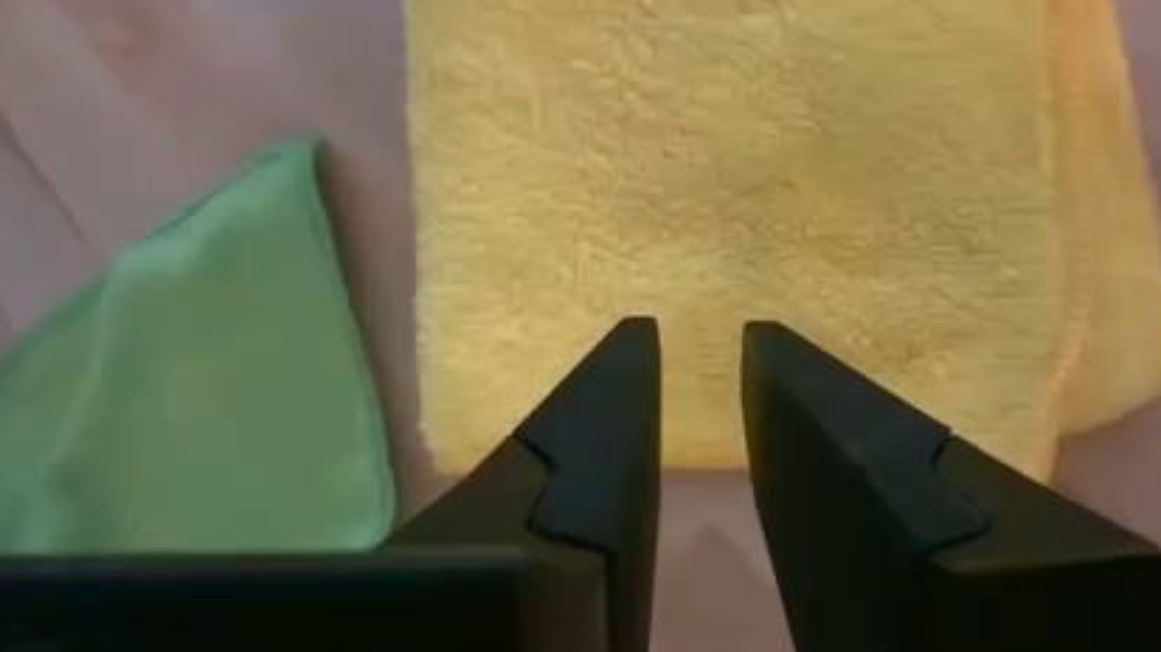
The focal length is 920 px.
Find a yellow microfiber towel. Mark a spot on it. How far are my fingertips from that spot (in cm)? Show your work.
Where the fingertips would meet: at (723, 358), depth ≈ 10.9 cm
Yellow microfiber towel: at (774, 111), depth ≈ 18.7 cm
Ahead = object depth - fingertip depth = 18.7 - 10.9 = 7.8 cm
Right of the fingertips ≈ 1.8 cm
Down from the fingertips ≈ -3.7 cm
Distance = √(ahead² + right² + down²) = √(7.8² + 1.8² + (-3.7)²) = 8.8 cm
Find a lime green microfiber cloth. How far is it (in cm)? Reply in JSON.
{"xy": [170, 431], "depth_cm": 25.5}
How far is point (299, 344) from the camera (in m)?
0.24
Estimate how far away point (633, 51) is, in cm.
20.1
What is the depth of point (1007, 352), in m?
0.17
